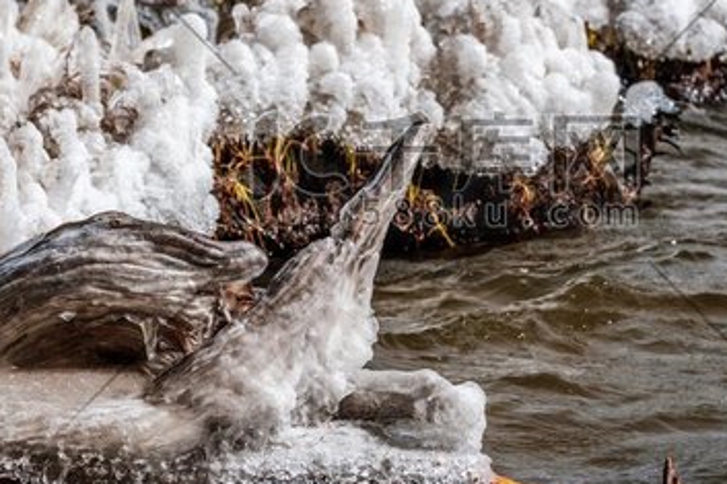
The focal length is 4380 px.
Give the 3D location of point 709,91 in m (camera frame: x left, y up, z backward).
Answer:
(-1.76, 0.77, -22.28)

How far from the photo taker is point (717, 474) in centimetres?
1278

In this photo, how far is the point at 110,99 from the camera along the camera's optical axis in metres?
16.1

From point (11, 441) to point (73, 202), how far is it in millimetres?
4403

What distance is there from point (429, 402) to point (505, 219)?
7.18 m

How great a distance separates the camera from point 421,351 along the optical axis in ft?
50.1

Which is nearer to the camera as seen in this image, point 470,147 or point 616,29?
point 470,147

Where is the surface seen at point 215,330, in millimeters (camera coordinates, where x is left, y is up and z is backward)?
(359, -214, -10607)

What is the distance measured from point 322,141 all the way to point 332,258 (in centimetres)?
648

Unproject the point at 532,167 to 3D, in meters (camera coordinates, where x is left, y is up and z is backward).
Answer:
(-0.68, 0.30, -17.60)

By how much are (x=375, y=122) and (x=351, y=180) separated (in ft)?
0.86

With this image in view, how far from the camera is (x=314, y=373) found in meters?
10.5

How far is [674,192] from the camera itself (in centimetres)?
1934

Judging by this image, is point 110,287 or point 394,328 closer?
point 110,287

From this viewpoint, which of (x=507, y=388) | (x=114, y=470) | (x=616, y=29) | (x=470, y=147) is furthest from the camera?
(x=616, y=29)

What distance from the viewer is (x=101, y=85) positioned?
16152 millimetres

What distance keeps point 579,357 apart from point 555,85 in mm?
2852

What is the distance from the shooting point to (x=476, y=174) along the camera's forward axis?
57.4 feet

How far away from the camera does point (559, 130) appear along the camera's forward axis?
17843mm

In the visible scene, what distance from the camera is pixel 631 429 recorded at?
13672mm

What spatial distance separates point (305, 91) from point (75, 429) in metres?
6.97

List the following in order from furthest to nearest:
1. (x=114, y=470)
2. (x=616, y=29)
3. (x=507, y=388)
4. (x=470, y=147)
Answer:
(x=616, y=29), (x=470, y=147), (x=507, y=388), (x=114, y=470)

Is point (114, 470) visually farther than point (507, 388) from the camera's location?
No
